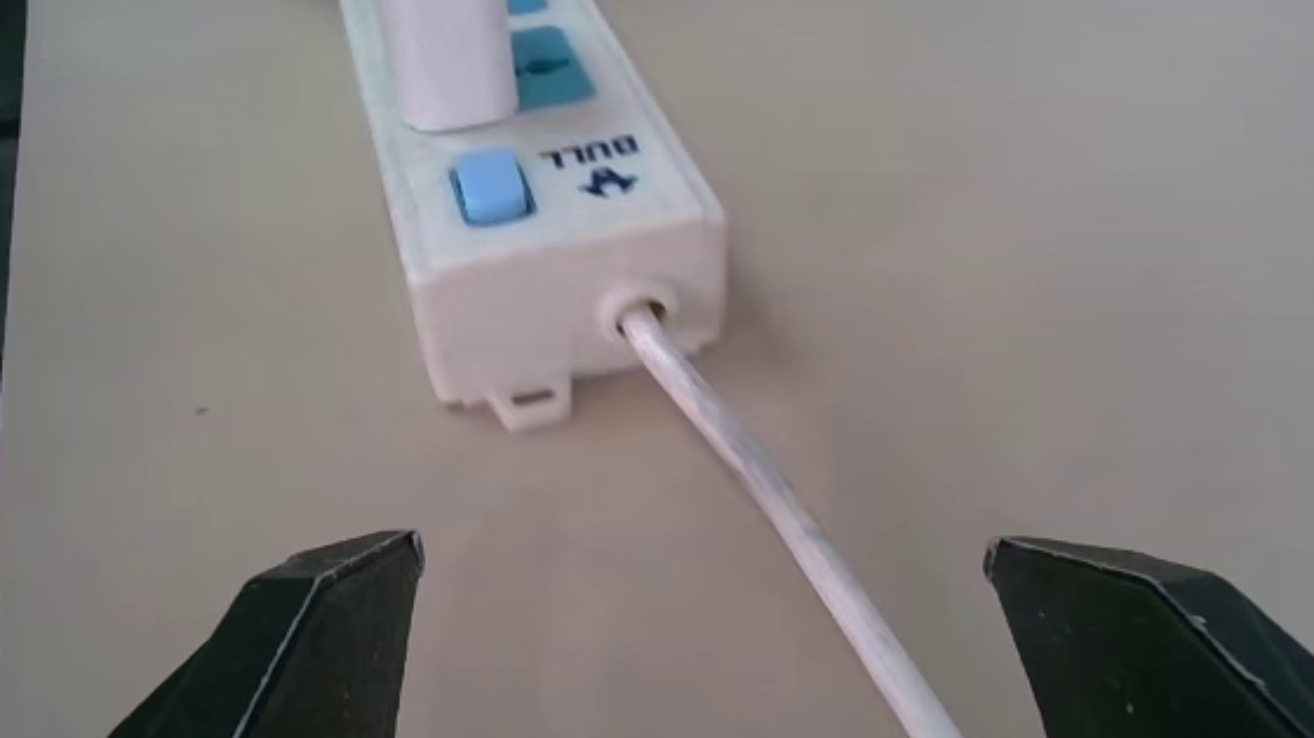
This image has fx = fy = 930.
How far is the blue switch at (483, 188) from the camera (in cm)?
16.6
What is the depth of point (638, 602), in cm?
16.3
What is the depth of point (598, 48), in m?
0.21
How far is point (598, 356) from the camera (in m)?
0.18
